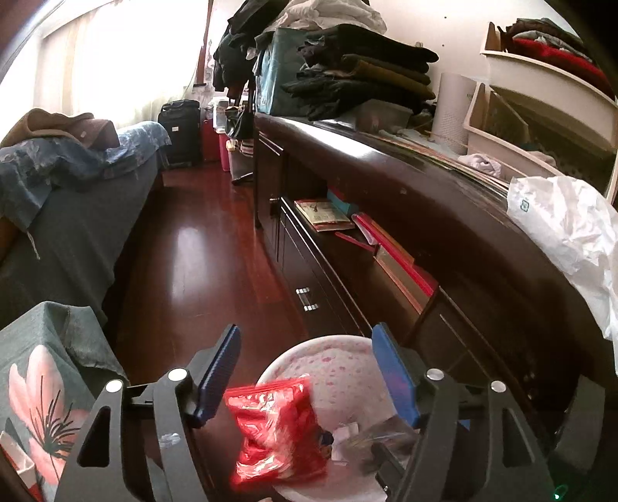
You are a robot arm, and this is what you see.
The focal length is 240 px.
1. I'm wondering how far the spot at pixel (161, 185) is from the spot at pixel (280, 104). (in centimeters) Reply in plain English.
150.0 cm
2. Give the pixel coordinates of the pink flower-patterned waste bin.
(340, 359)
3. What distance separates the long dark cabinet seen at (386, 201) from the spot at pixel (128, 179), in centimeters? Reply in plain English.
I get 115.1 cm.
